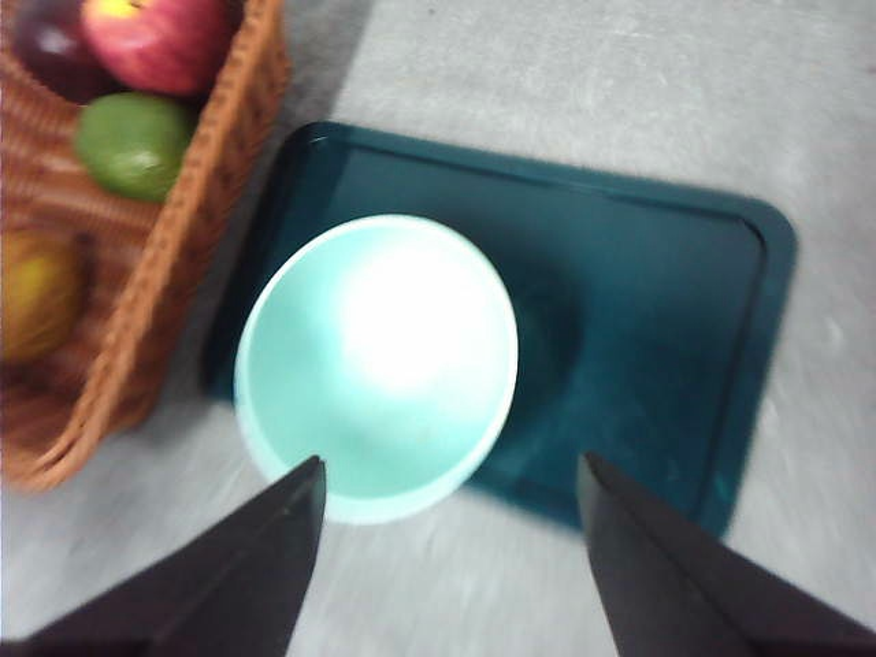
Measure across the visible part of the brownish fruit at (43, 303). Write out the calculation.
True size ≈ 6.6 cm
Endpoints: (43, 357), (44, 233)
Apparent size = √((44 - 43)² + (357 - 233)²) = 124 px
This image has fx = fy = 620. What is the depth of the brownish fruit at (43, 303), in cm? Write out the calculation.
Distance = focal length · true size / apparent size = 620 · 6.6 / 124 = 33.0 cm
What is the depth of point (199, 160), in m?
0.292
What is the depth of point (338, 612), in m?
0.289
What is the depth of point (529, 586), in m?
0.270
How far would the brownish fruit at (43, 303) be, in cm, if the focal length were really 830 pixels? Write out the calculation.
Distance = focal length · true size / apparent size = 830 · 6.6 / 124 = 44.2 cm
